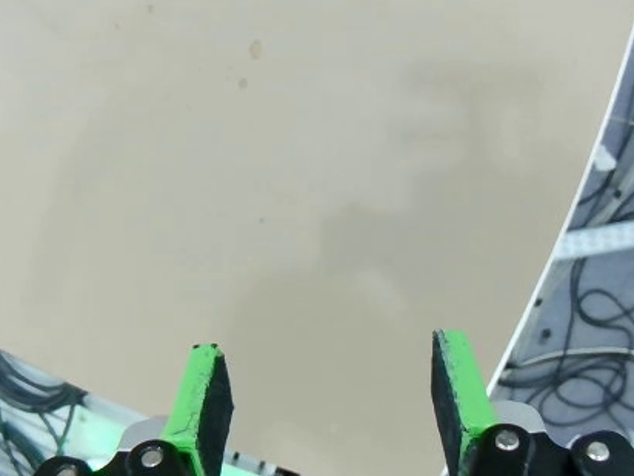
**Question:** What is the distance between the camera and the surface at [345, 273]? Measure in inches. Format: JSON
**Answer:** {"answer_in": 14.3}

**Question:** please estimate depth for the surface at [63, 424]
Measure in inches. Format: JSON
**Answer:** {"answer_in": 23.1}

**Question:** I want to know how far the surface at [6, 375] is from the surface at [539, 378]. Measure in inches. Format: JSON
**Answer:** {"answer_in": 47.8}

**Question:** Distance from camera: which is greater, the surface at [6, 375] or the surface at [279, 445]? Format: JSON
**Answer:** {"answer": "surface at [6, 375]"}

